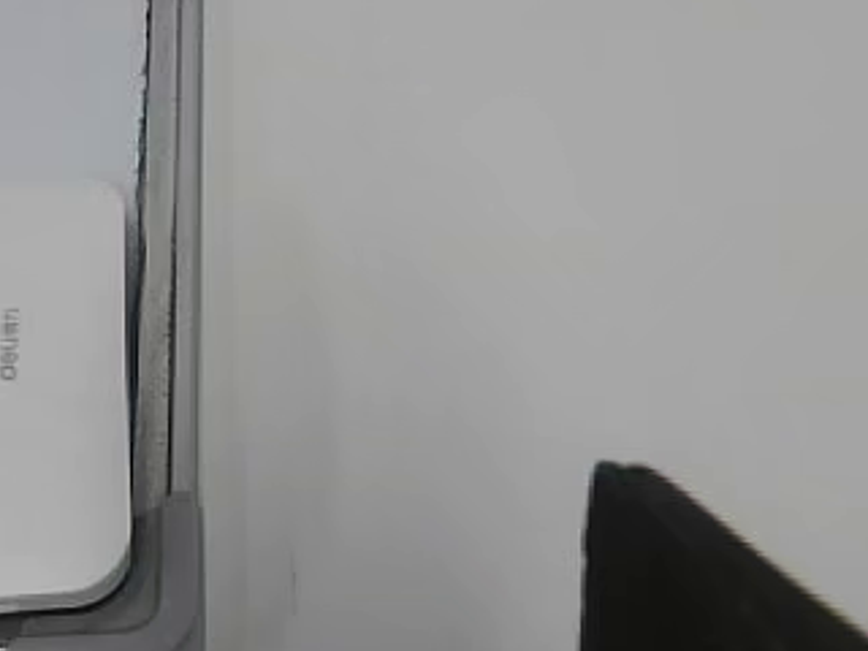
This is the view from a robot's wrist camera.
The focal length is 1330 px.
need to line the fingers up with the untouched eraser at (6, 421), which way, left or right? Pretty sure it's left.
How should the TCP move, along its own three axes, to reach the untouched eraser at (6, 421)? It's 6.0 cm to the left, 10.4 cm down and 20.4 cm forward in the gripper's frame.
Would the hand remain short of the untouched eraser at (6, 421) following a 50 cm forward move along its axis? no
